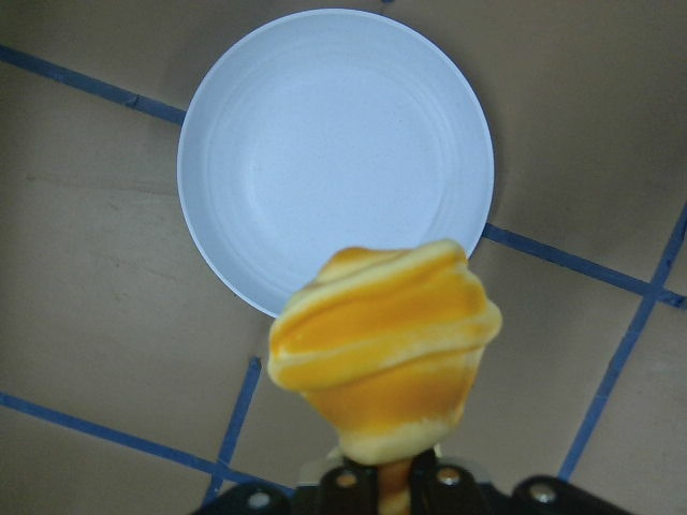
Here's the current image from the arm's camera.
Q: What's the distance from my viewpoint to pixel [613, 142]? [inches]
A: 13.2 inches
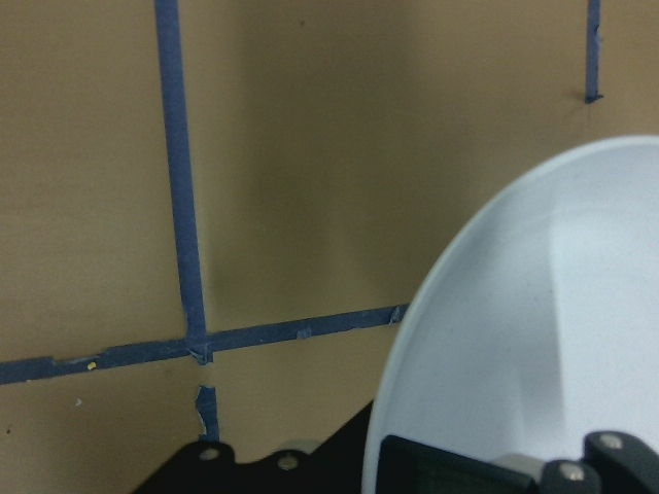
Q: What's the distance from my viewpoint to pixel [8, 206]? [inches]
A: 7.9 inches
